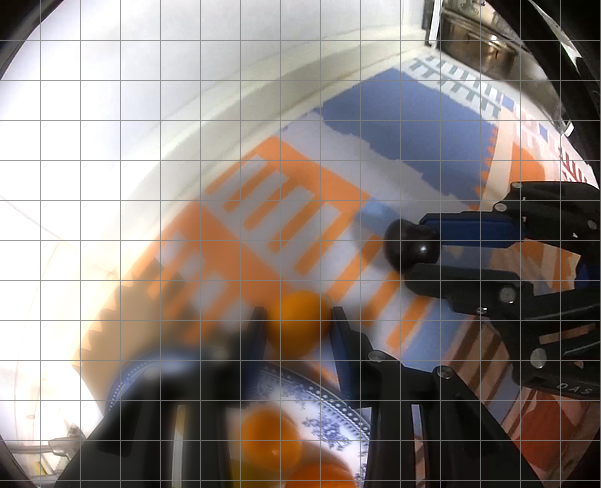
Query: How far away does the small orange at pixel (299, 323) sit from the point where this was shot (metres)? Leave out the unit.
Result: 0.105
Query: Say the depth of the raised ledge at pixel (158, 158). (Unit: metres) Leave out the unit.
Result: 0.146
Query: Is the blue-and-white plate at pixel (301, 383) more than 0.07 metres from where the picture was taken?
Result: yep
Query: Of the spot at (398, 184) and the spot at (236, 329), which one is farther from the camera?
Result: spot at (398, 184)
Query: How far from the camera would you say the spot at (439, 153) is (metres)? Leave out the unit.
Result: 0.170
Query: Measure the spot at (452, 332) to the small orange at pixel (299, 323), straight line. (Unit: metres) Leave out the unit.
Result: 0.100
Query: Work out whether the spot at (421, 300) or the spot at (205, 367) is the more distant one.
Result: spot at (421, 300)
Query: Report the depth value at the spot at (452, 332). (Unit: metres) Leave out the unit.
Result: 0.117
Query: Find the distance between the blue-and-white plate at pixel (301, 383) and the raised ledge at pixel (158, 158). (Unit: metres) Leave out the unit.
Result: 0.185
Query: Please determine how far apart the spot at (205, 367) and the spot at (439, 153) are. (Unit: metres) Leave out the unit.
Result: 0.235
